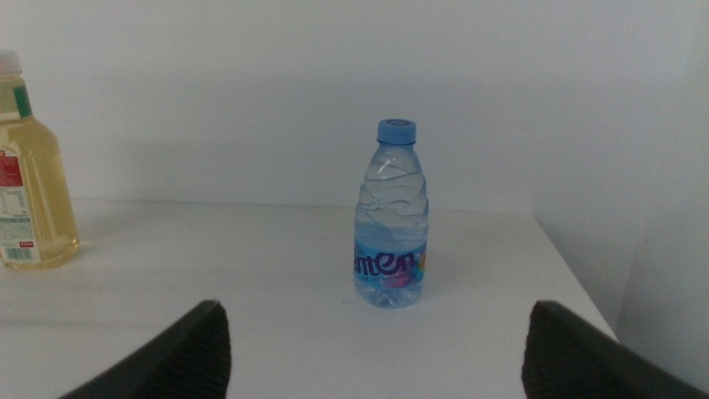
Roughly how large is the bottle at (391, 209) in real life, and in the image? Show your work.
Real size ≈ 16.9 cm
Edges: (389, 307), (394, 119)
Size in pixels = sqrt((394 - 389)^2 + (307 - 119)^2) = 188 px
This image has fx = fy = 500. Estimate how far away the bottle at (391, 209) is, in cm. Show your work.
Depth = focal length * real size / size in pixels = 500 * 16.9 / 188 = 44.9 cm
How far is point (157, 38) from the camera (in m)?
0.603
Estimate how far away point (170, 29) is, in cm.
59.9
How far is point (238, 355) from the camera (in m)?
0.395
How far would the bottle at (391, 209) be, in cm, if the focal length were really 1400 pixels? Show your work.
Depth = focal length * real size / size in pixels = 1400 * 16.9 / 188 = 125.9 cm
